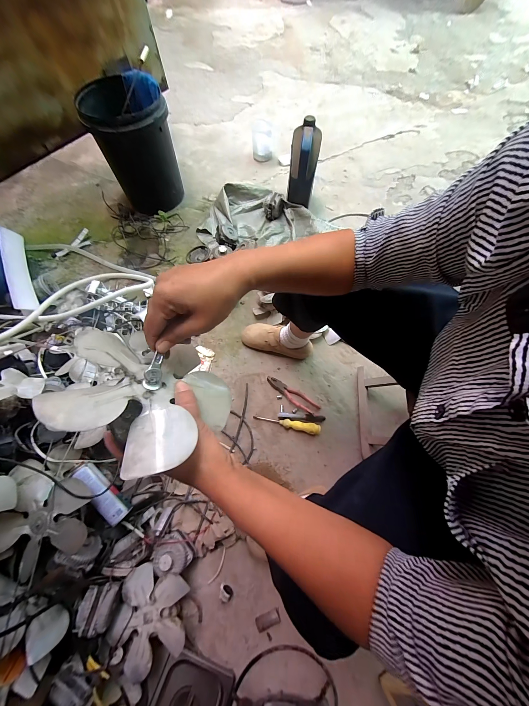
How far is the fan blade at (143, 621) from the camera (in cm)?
54.1
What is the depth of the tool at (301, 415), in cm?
76.4
